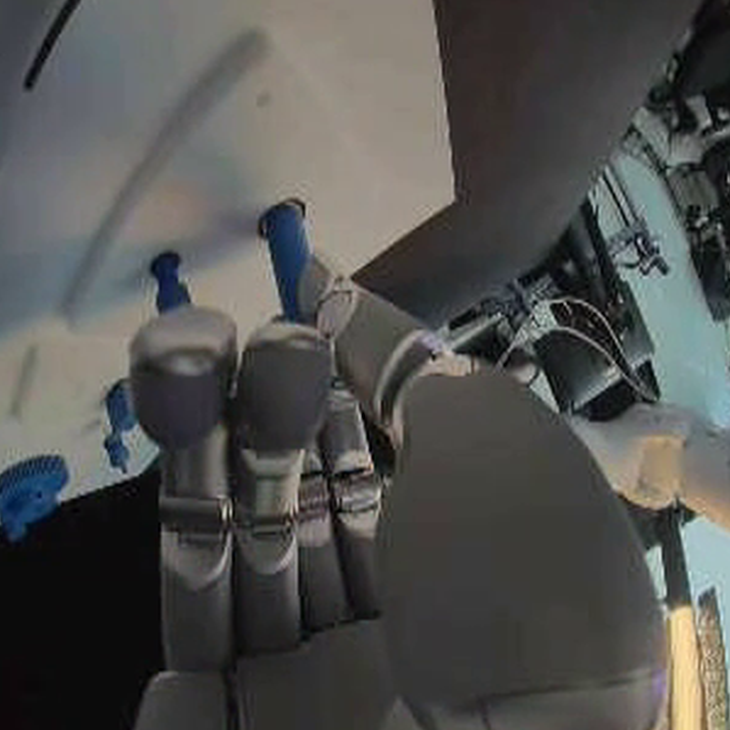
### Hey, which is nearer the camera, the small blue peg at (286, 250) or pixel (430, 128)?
The small blue peg at (286, 250).

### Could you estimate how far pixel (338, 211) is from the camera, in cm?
Around 17.0cm.

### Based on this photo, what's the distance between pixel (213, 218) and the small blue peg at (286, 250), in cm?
Around 3.1cm.

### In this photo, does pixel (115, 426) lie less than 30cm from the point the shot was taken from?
Yes.

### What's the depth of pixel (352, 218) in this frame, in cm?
Around 18.3cm.

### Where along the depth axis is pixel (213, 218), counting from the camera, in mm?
Around 119mm.

